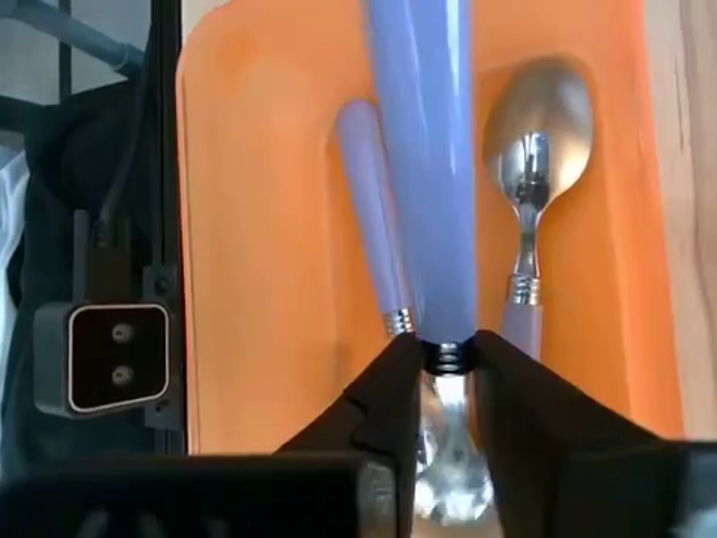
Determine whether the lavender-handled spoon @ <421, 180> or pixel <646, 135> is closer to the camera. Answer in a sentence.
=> The lavender-handled spoon @ <421, 180> and pixel <646, 135> differ in depth, and the closer of them is the lavender-handled spoon @ <421, 180>.
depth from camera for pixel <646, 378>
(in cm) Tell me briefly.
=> Measured from the camera, pixel <646, 378> is 14.0 cm away.
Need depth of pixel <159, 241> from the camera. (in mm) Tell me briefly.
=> Pixel <159, 241> sits 251 mm from the camera.
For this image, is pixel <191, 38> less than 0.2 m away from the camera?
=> yep
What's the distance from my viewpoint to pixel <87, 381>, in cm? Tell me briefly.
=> Pixel <87, 381> sits 20.6 cm from the camera.
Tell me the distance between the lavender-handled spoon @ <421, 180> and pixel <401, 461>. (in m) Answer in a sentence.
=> Taking depth into account, the lavender-handled spoon @ <421, 180> and pixel <401, 461> are 0.046 m apart.
